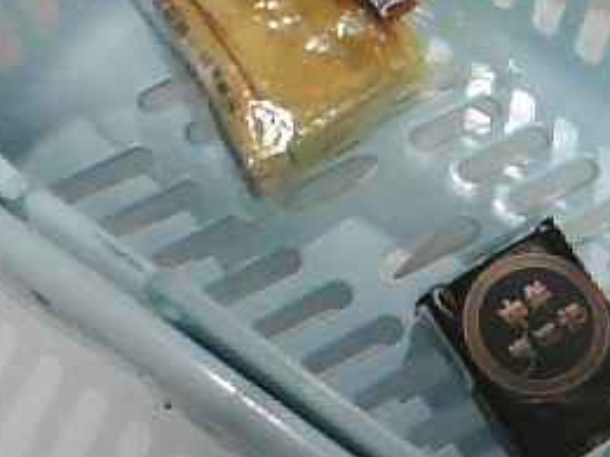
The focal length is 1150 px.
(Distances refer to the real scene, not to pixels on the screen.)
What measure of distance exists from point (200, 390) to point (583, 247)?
0.232 metres

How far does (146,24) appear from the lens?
0.448 m

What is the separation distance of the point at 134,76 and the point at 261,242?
0.081m

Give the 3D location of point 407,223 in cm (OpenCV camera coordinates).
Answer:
(3.7, -0.2, 41.4)

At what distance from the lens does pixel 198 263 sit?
1.346 feet

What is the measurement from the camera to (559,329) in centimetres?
36.5

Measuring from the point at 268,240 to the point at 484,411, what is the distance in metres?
0.099

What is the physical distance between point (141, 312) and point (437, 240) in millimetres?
212

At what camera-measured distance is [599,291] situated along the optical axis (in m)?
0.371

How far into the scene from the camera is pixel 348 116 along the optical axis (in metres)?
0.390

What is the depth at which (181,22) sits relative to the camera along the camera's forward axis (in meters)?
0.391

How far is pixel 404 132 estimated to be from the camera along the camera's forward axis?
0.430m

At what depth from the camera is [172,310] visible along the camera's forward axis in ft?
0.704

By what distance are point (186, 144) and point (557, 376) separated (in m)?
0.161

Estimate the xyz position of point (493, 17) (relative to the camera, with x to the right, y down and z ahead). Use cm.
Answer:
(7.0, -7.9, 43.0)

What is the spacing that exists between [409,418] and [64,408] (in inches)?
4.56

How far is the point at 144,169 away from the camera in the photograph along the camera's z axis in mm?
426

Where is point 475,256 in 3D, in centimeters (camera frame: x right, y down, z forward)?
(6.0, 1.0, 40.7)
